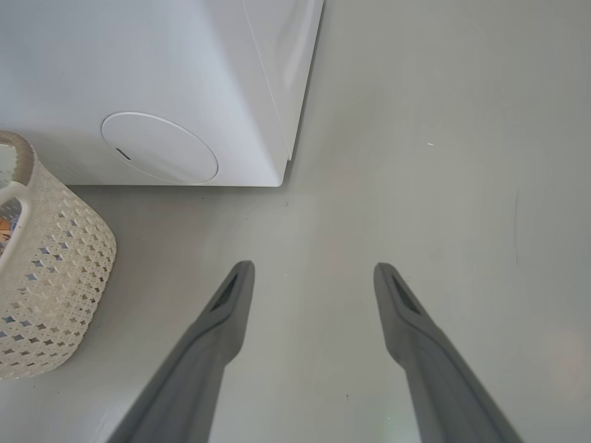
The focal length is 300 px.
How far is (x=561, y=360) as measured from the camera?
0.691 ft

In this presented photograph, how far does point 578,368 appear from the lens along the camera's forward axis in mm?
206

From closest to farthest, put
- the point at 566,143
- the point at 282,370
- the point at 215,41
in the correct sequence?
the point at 215,41 → the point at 282,370 → the point at 566,143

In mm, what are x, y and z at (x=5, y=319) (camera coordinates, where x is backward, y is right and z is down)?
(-226, -222, 75)

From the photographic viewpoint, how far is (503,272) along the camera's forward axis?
0.249m

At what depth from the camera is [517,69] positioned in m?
0.349

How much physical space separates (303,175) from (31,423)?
365mm

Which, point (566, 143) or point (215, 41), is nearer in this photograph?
point (215, 41)

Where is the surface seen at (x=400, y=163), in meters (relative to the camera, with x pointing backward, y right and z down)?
(-0.322, 0.114, -0.063)

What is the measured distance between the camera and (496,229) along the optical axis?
10.52 inches

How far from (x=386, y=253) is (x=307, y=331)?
0.102 meters

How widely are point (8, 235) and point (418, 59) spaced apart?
0.521 metres

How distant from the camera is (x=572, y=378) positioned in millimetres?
204

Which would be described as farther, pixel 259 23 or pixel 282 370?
pixel 282 370

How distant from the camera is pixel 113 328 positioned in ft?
1.005

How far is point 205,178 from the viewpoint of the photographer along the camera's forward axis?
31.3 centimetres

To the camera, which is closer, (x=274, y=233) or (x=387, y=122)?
(x=274, y=233)

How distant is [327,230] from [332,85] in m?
0.215

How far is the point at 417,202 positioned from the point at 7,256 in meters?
0.347

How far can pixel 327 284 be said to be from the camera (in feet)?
0.907

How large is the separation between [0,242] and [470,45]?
1.936 feet

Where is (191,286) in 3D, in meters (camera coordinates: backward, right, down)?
(-0.308, -0.105, 0.066)

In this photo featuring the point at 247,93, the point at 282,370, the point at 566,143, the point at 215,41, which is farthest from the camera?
the point at 566,143
